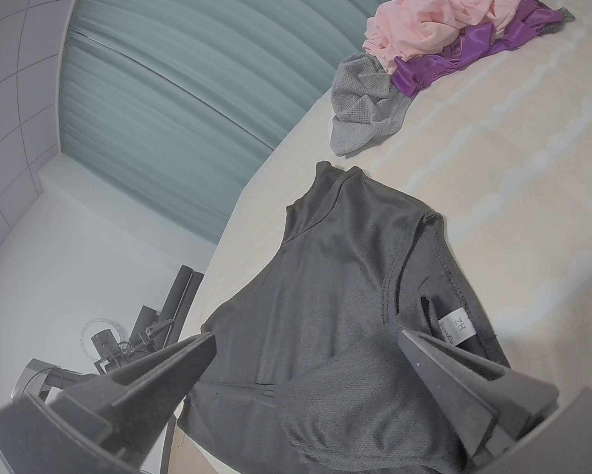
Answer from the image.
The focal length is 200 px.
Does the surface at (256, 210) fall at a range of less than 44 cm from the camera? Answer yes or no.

no

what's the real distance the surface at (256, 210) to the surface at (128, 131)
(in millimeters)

As the crow flies, the surface at (256, 210) to the surface at (128, 131) is 1898 mm.

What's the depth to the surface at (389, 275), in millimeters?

The distance between the lens and the surface at (389, 275) is 150 mm.

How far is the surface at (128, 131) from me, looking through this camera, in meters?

The surface at (128, 131) appears at a camera distance of 1.462 m.

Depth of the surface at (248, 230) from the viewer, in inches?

From the lens, the surface at (248, 230) is about 26.1 in away.

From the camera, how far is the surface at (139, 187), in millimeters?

Seen from the camera, the surface at (139, 187) lies at a depth of 1971 mm.

